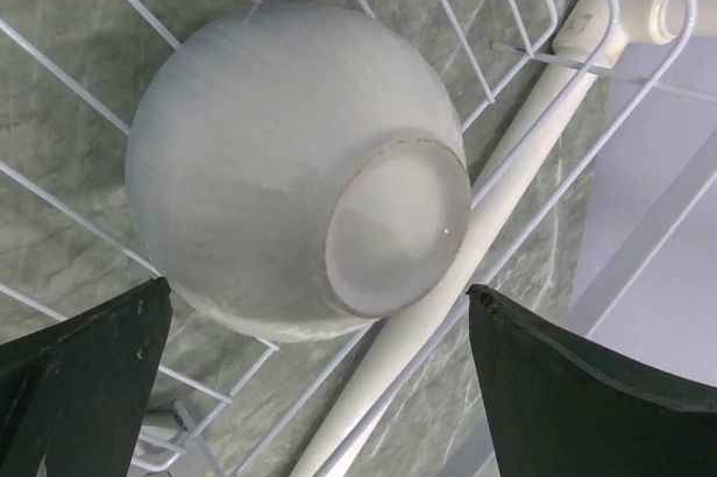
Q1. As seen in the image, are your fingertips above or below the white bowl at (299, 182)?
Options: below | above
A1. below

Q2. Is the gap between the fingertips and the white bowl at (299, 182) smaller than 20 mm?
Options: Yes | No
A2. No

